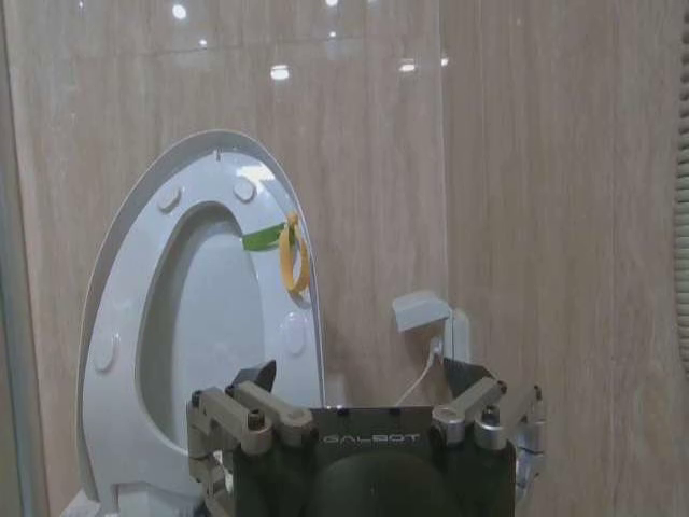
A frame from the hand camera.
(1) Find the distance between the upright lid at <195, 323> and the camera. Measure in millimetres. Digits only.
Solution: 604
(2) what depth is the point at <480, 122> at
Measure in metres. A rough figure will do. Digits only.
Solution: 0.66
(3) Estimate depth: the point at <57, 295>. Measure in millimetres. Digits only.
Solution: 848
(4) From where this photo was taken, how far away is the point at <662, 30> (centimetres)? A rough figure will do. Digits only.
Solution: 29
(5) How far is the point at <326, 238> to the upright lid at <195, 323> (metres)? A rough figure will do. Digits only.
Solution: 0.37
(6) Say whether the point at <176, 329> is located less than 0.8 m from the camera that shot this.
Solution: Yes.
